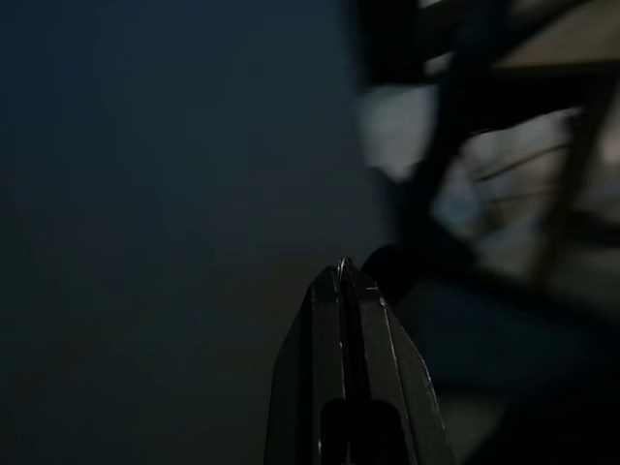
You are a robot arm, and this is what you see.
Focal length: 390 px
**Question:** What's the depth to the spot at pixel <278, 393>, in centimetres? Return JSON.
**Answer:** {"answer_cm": 7.8}

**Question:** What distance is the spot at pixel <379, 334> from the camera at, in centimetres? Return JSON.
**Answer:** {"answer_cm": 7.8}

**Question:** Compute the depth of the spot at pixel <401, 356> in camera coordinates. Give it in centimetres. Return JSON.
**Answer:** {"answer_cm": 7.5}

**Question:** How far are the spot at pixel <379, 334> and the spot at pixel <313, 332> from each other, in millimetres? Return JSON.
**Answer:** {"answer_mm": 13}

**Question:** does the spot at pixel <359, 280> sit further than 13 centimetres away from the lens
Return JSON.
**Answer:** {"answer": false}

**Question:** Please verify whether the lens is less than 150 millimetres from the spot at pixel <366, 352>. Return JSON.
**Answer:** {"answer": true}

